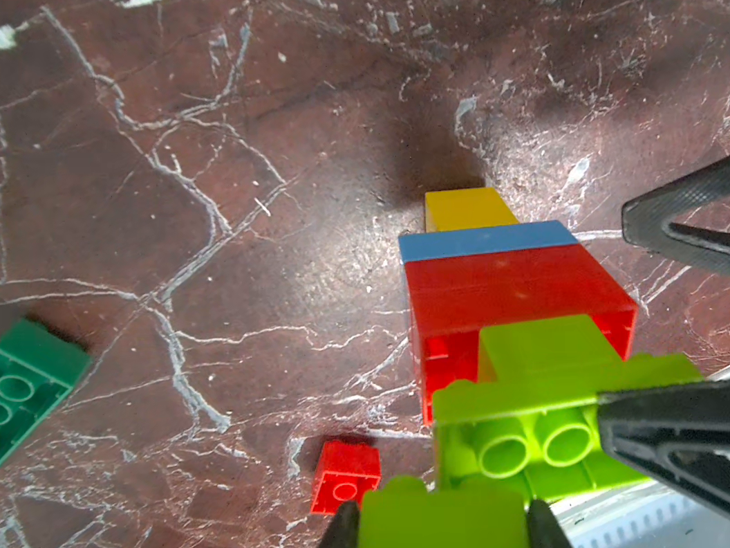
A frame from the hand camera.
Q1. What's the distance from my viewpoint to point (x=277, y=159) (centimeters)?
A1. 20.1 centimeters.

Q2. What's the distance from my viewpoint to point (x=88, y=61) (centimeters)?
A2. 18.3 centimeters.

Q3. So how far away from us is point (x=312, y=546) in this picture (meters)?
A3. 0.321 meters.

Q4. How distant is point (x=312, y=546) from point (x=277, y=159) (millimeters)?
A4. 243 millimeters.

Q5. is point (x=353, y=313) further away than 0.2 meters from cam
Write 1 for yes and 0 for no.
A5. 1

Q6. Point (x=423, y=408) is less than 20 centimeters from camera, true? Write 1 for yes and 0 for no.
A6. 1

